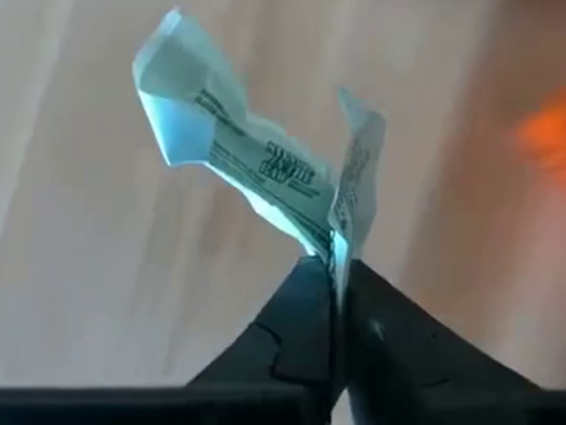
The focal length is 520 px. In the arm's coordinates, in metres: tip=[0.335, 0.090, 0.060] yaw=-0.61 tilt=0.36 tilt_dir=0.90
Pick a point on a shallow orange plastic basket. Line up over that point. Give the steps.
Shallow orange plastic basket: at (563, 116)
Going straight down, the gripper lands at: (318, 257)
Error right in the image ≈ 0.071 m
Error up in the image ≈ 0.043 m
Image right, in the arm's axes = (cos(yaw), sin(yaw)) = (cos(-0.61), sin(-0.61)) = (0.820, -0.573)
Image up, in the arm's axes = (-sin(yaw), cos(yaw)) = (0.573, 0.820)
Move = error right × image right + error up × image up = 0.071 × (0.820, -0.573) + 0.043 × (0.573, 0.820) = (0.083, -0.005) m
New position = tip + move = (0.335, 0.090) + (0.083, -0.005) = (0.418, 0.085) m
Distance to move = √(0.083² + (-0.005)²) = 0.083 m
Lined up already (within 0.02 m)? 0.083 ≥ 0.02, so no
